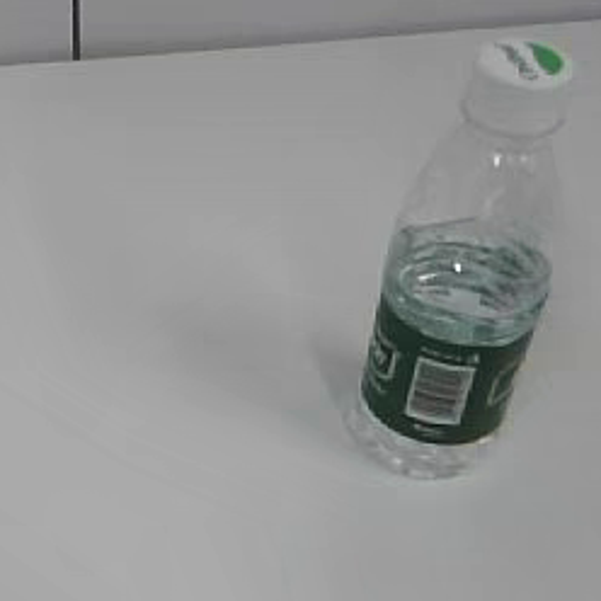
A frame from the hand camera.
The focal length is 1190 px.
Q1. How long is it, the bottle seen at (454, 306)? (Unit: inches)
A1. 6.6 inches

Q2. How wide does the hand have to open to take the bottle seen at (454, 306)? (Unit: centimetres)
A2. 5.8 centimetres

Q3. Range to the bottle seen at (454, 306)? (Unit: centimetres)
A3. 41.9 centimetres

